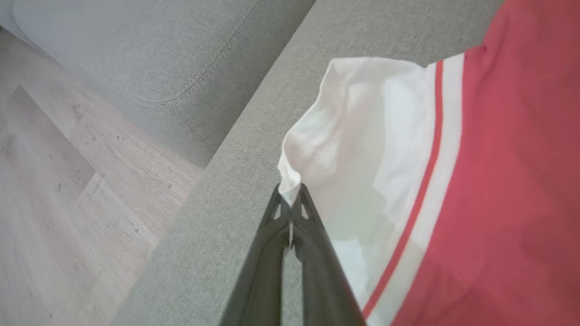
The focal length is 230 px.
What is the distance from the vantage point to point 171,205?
651 mm

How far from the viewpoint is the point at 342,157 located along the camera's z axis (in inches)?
5.24

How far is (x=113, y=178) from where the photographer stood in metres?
0.763

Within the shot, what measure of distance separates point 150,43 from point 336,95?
1.031ft

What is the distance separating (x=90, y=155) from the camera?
845 mm

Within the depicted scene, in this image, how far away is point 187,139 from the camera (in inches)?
13.22

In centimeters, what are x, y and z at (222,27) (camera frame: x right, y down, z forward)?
(-8.9, -17.8, 30.3)

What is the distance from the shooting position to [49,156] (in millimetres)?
934

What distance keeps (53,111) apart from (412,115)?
5.033 ft

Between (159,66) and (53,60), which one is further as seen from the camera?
(53,60)

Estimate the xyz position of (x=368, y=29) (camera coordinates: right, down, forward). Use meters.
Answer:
(0.063, -0.107, 0.185)

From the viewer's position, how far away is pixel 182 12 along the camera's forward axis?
1.033ft

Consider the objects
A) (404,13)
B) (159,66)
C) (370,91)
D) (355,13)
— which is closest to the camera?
(370,91)

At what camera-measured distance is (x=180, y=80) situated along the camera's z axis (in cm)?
29.8

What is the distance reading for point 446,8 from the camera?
164 millimetres

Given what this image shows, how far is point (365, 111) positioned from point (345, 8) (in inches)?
5.15

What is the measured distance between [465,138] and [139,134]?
3.012 feet

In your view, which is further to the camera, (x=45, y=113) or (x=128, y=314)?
(x=45, y=113)

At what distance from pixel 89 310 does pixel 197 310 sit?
2.535 ft

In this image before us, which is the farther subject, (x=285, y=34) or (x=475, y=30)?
(x=285, y=34)

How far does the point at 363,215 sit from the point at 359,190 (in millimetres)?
14

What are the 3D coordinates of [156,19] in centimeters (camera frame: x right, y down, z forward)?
(-19.2, -20.6, 32.6)

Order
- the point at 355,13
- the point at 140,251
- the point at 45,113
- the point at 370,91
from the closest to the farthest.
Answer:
the point at 370,91 → the point at 355,13 → the point at 140,251 → the point at 45,113
